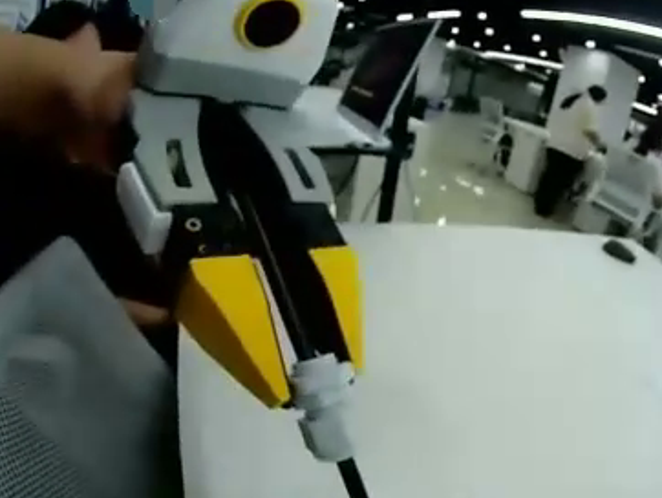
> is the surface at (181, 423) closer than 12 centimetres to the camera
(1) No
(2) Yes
(1) No
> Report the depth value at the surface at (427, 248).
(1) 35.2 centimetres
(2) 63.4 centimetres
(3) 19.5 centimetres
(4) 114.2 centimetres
(2) 63.4 centimetres
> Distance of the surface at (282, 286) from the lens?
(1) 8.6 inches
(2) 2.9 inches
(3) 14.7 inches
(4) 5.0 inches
(4) 5.0 inches
